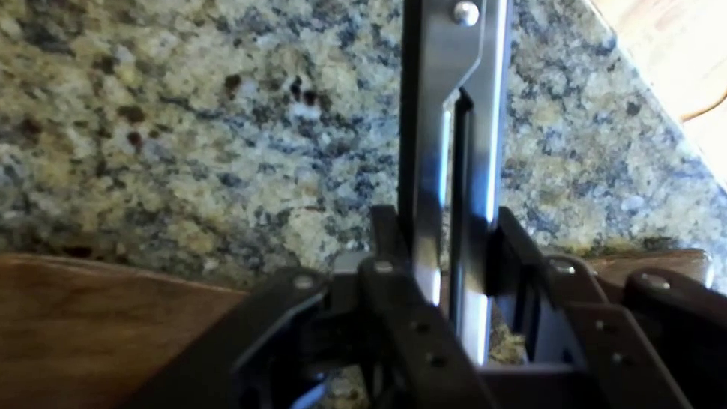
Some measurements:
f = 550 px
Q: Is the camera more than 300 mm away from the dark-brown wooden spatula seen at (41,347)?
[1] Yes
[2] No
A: 2
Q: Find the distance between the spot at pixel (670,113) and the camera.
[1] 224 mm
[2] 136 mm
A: 1
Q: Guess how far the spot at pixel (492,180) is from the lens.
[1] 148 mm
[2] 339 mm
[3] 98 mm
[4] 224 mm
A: 1
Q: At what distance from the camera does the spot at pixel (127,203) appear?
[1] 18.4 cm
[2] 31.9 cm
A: 1
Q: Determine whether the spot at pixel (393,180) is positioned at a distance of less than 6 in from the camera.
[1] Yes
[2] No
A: 2
